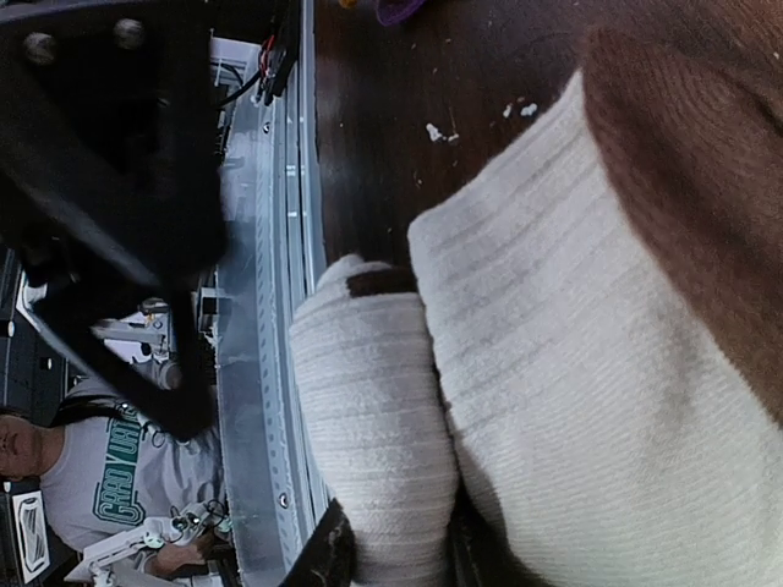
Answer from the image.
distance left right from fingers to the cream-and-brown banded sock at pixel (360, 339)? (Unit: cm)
left 0.8 cm

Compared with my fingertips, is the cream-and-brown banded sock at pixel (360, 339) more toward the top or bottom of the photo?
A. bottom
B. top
B. top

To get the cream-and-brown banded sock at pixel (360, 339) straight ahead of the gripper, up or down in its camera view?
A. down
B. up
B. up

